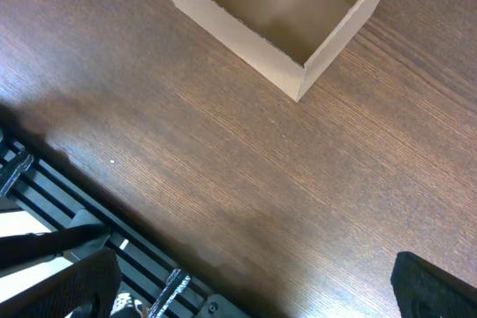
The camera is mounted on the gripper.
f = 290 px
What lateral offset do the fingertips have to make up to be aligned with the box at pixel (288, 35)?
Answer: Just about 35 millimeters to the right.
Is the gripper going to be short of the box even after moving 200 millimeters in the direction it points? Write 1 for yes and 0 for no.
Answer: 1
